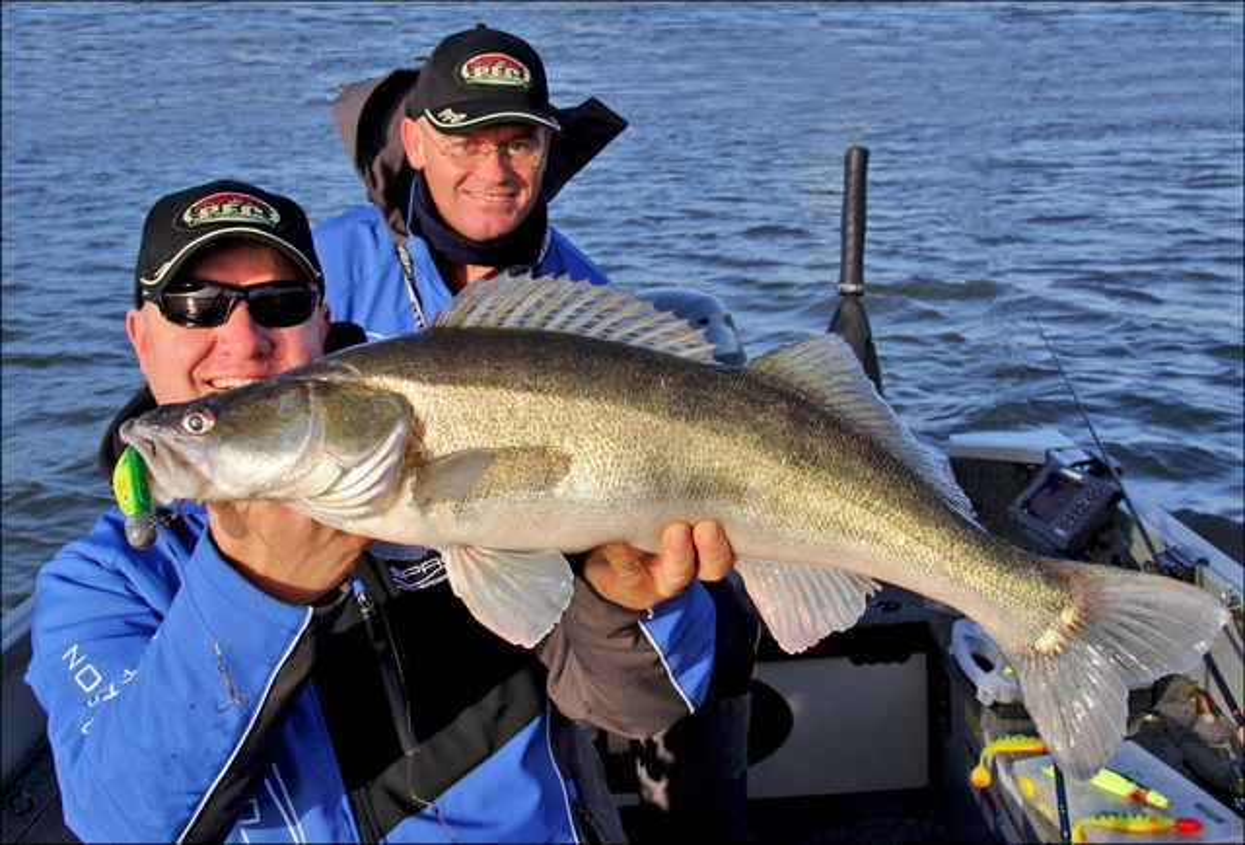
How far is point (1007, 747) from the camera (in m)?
3.742
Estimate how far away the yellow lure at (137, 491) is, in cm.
228.7
